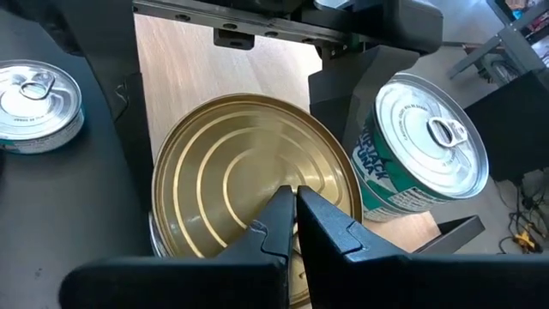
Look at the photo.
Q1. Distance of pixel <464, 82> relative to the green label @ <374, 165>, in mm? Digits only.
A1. 3015

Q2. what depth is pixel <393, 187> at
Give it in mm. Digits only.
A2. 157

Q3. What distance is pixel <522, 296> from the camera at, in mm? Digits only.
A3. 36

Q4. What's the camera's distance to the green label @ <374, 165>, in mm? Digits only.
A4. 158

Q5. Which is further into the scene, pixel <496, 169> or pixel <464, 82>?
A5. pixel <464, 82>

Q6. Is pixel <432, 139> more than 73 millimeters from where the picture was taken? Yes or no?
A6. yes

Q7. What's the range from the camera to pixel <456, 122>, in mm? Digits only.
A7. 174

